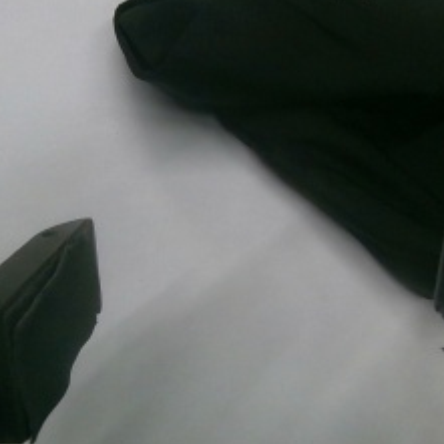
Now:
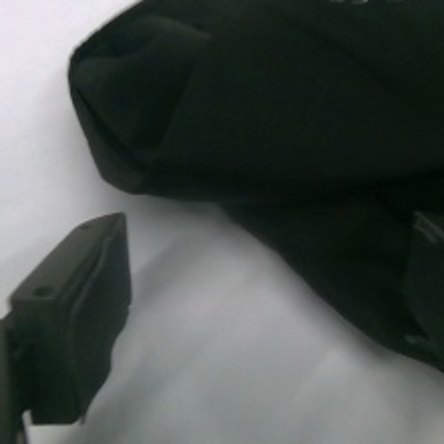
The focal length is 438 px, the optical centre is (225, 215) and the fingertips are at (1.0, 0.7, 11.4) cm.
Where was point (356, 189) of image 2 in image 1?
[315, 102]
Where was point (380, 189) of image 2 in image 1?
[333, 105]
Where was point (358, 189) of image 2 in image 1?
[317, 102]
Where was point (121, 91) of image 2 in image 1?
[153, 27]
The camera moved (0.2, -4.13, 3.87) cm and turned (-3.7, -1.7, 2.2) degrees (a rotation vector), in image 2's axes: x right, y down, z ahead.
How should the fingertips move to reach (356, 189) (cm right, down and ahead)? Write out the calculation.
In image 1: (315, 102)
Lens distortion: small
With the camera's turn undone = (315, 102) rotated by (3.7, 1.7, -2.2) degrees = (325, 67)
Disparity in y = 67 - 189 = -122 px
Pixels from centre = 67 - 215 = -148 px
Depth = (focal length · move down - pixels from centre · move ahead) / disparity = (438 · (-4.13) - (-148) · 3.87) / (-122) = (-1808.94 - (-572.76)) / (-122) = -1236.18 / (-122) = 10.1 cm
Right of the camera = (x - centre x) · depth / focal length = (356 - 225) · 10.1 / 438 = 3.0 cm
Down from the camera = (y - centre y) · depth / focal length = (189 - 215) · 10.1 / 438 = -0.6 cm
From the fingertips = (right, down, depth) - fingertips = (3.0, -0.6, 10.1) - (1.0, 0.7, 11.4) = (2.0, -1.3, -1.3) cm
If I closed now, would that point be between the fingertips? maybe
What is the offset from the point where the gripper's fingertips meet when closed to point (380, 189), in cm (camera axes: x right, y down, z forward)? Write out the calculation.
In image 1: (333, 105)
Lens distortion: small
With the camera's turn undone = (333, 105) rotated by (3.7, 1.7, -2.2) degrees = (344, 69)
Disparity in y = 69 - 189 = -120 px
Pixels from centre = 69 - 215 = -146 px
Depth = (focal length · move down - pixels from centre · move ahead) / disparity = (438 · (-4.13) - (-146) · 3.87) / (-120) = (-1808.94 - (-565.02)) / (-120) = -1243.92 / (-120) = 10.4 cm
Right of the camera = (x - centre x) · depth / focal length = (380 - 225) · 10.4 / 438 = 3.7 cm
Down from the camera = (y - centre y) · depth / focal length = (189 - 215) · 10.4 / 438 = -0.6 cm
From the fingertips = (right, down, depth) - fingertips = (3.7, -0.6, 10.4) - (1.0, 0.7, 11.4) = (2.7, -1.3, -1.0) cm
If I closed now, would that point be between the fingertips? maybe
